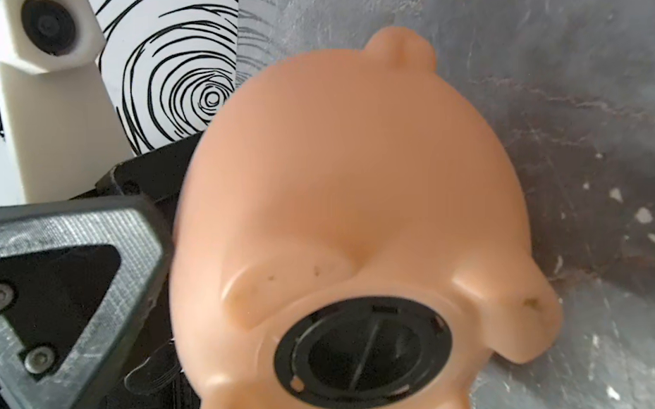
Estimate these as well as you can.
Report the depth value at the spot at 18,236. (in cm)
roughly 14.1 cm
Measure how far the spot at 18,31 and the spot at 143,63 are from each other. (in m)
roughly 0.493 m
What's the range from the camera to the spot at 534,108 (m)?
roughly 0.144 m
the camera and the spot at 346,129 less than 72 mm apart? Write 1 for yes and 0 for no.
0
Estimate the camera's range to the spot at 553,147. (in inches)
roughly 5.4 in
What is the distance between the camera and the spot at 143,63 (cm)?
roughly 64.6 cm
